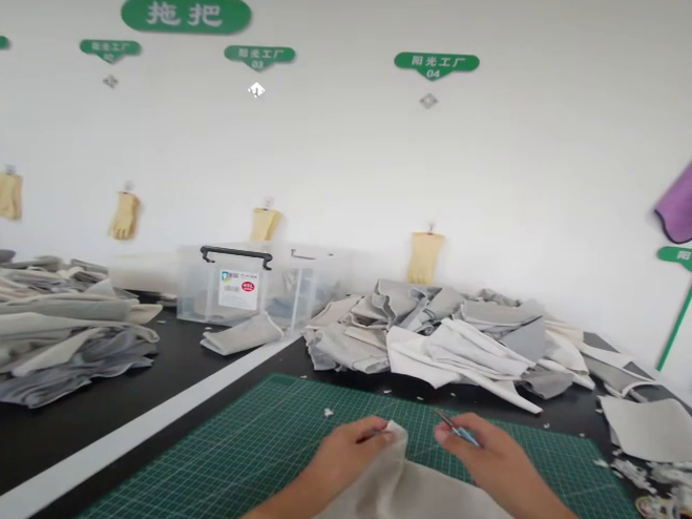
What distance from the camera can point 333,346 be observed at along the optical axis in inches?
28.45

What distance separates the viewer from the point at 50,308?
79.4 centimetres

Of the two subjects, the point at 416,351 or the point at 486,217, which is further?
the point at 486,217

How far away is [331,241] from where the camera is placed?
5.014 ft

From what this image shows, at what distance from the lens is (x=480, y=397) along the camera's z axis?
63.3 centimetres

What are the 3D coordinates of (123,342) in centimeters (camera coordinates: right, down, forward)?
(-46.1, 23.5, 77.1)

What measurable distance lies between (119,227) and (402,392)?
2089 mm

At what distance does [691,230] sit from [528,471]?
1.358 meters

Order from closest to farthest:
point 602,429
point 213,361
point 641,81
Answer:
point 602,429
point 213,361
point 641,81

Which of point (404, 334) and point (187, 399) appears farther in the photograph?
point (404, 334)

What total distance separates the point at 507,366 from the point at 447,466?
0.356 m

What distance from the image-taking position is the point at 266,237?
1626 millimetres

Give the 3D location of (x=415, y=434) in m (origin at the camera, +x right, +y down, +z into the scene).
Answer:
(0.114, 0.378, 0.505)

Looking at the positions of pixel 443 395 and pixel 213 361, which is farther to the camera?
pixel 213 361

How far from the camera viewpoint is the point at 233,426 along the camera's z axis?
0.532 metres

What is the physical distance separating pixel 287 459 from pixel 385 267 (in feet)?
3.491

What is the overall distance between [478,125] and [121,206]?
1.979m

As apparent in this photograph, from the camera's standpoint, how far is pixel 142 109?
1.773 metres

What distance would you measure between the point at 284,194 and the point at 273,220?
167mm

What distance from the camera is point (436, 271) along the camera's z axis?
132.2cm

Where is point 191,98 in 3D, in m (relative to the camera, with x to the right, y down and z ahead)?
(-0.685, -0.975, 1.640)

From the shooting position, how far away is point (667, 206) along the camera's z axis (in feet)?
3.326

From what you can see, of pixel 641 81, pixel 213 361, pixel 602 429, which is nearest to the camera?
pixel 602 429
